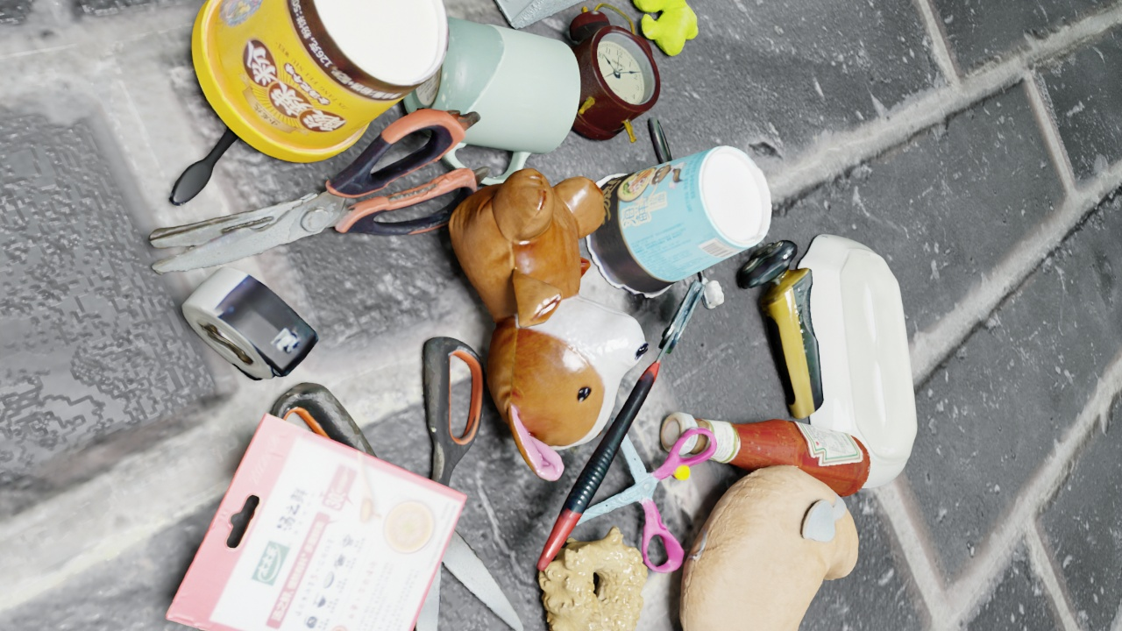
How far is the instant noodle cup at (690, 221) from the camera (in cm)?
64.1
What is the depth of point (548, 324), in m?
0.49
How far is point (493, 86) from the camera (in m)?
0.54
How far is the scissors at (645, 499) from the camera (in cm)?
61.8
